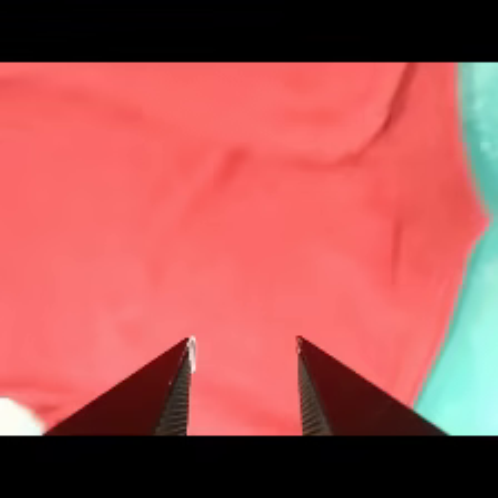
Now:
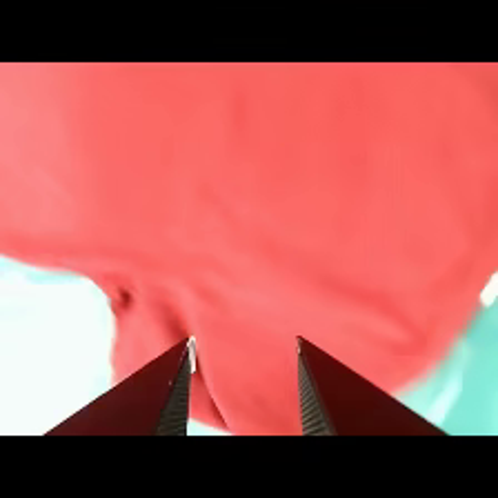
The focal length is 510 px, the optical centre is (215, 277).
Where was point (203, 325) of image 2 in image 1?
hidden
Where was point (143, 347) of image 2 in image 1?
hidden
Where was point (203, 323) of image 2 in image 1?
hidden
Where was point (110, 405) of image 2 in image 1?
on the gripper
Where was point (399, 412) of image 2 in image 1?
on the gripper
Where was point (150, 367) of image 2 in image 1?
on the gripper
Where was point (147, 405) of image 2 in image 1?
on the gripper
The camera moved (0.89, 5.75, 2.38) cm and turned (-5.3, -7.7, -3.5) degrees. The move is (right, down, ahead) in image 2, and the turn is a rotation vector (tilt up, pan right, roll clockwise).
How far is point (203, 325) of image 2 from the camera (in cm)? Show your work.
Same point in image 1: hidden, so can't triangulate
Depth ≈ 33.3 cm
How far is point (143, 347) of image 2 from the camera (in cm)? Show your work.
Same point in image 1: hidden, so can't triangulate
Depth ≈ 36.9 cm
